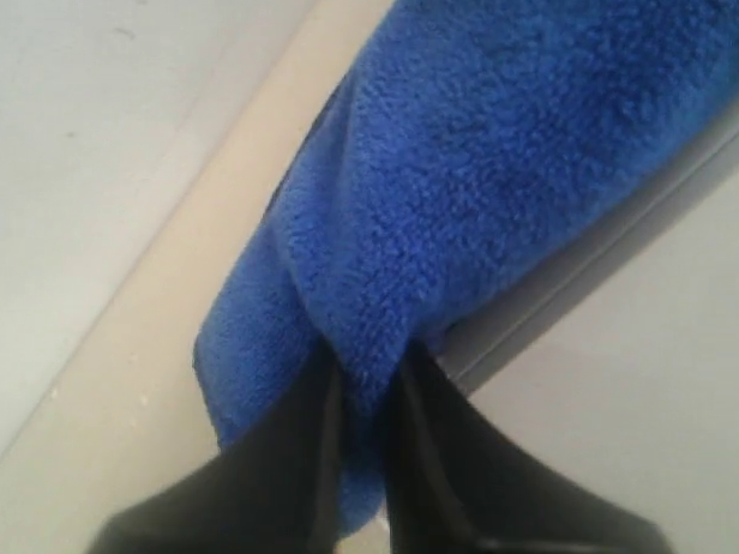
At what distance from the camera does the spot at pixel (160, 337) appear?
8.9 inches
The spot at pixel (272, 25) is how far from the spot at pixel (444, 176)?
4.5 inches
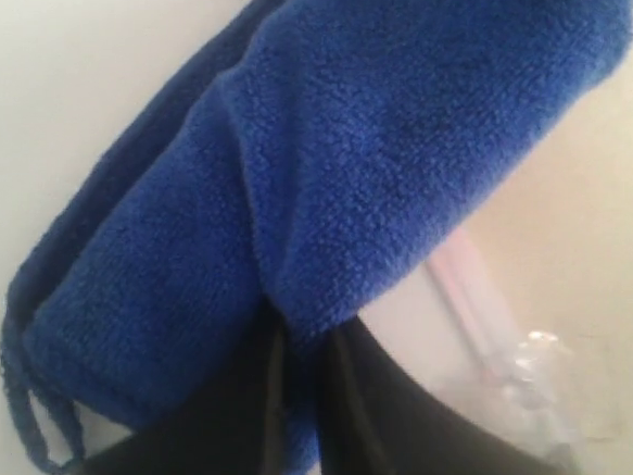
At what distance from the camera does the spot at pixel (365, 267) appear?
4.0 inches
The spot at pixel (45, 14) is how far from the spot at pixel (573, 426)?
7.2 inches
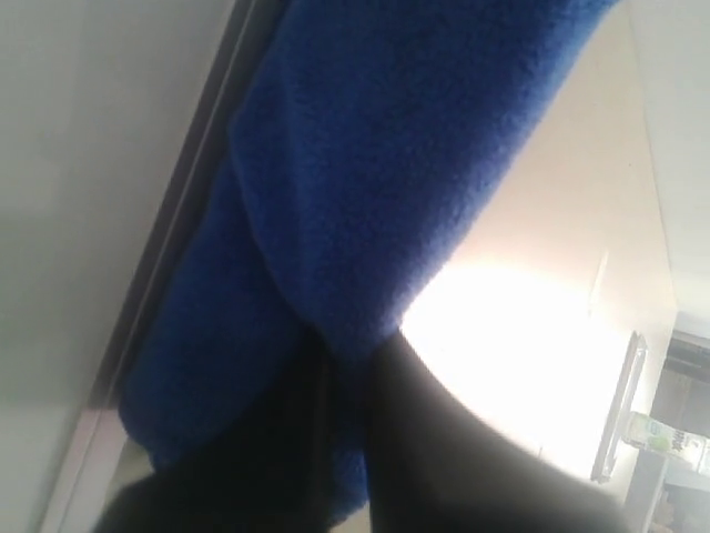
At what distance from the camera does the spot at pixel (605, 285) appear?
24.0 inches
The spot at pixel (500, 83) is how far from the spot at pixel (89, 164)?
3.5 inches
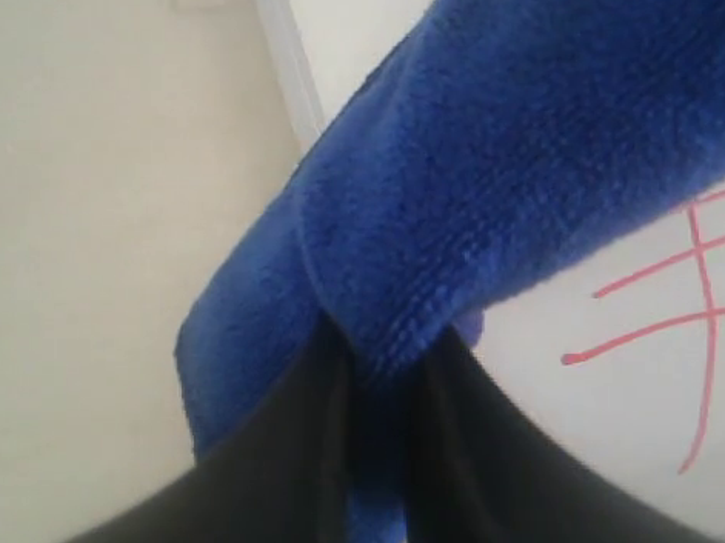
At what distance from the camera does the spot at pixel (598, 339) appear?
10.6 inches
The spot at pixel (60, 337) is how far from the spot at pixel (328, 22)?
6.5 inches
